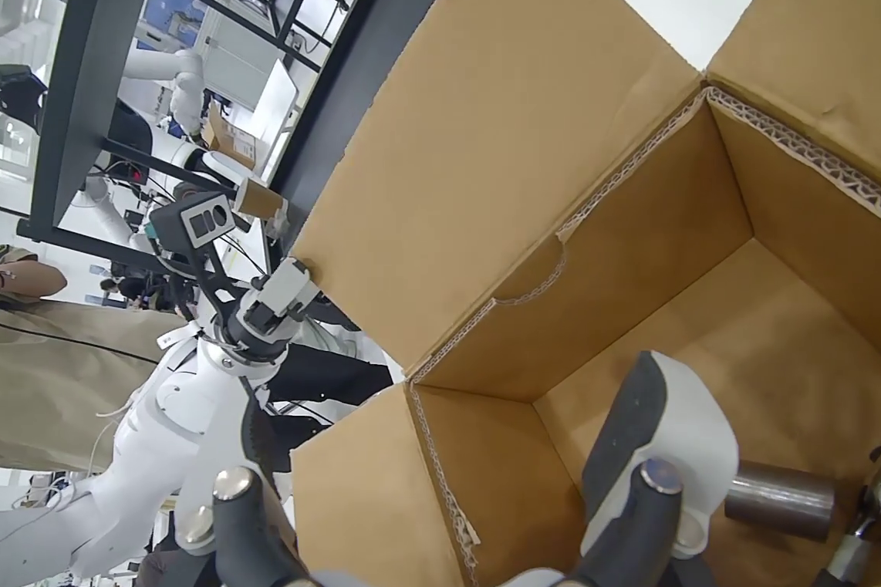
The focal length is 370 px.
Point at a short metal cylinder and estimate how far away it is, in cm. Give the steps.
Pixel: (778, 503)
Endpoints: (774, 530), (789, 469)
Size in the image = √((789 − 774)² + (530 − 469)²) = 63 px
Actual size ≈ 3.6 cm
Depth = focal length × actual size ÷ size in the image = 370 × 3.6 ÷ 63 = 21.1 cm
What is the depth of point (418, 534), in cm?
21.5
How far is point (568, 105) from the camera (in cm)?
17.8
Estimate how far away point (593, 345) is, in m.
0.312
